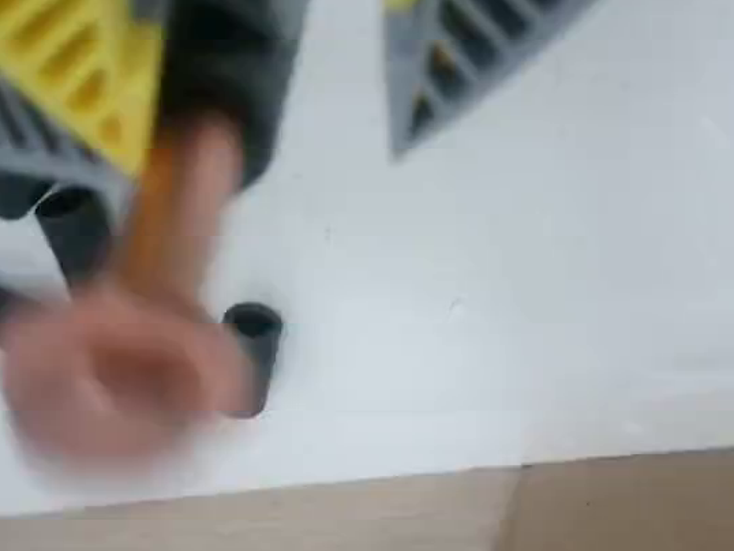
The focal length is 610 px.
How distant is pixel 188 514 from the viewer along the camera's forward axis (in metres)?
0.280

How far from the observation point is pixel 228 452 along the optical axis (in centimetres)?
27.6

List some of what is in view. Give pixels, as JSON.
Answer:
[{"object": "sleeve", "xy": [225, 48]}]

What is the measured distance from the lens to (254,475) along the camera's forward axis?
0.281 m

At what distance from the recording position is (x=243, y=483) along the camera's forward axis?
0.931 ft

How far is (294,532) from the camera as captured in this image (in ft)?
0.889
